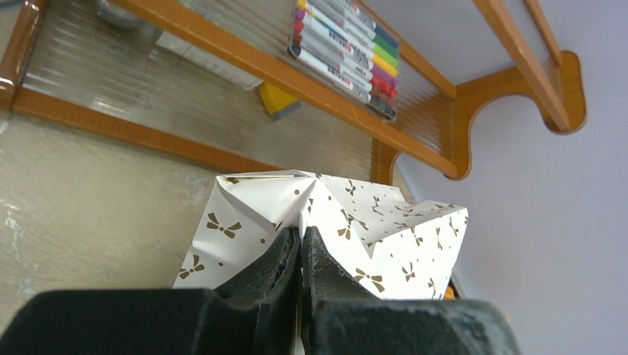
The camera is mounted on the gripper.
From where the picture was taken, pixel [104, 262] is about 29 cm away.
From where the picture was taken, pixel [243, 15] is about 24 cm away.
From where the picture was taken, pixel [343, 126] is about 54 cm away.
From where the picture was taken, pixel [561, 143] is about 46 cm away.
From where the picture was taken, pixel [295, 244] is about 12 cm away.
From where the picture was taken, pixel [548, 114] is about 38 cm away.
